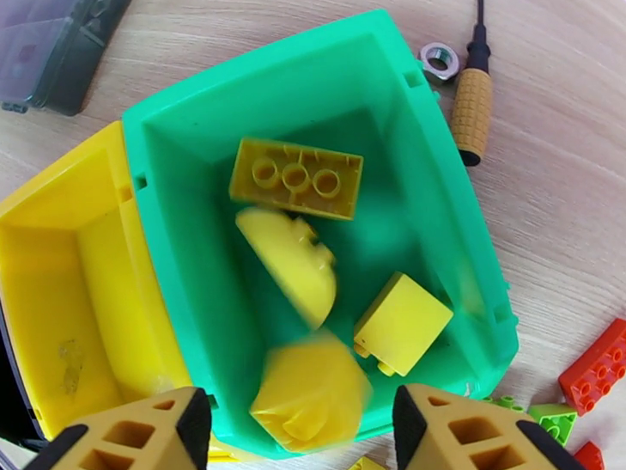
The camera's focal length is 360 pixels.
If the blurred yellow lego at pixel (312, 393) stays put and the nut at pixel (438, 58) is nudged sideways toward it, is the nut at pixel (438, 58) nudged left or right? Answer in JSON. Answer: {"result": "left"}
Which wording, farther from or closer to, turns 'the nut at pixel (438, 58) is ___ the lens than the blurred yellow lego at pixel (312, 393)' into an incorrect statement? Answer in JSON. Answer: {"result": "closer to"}
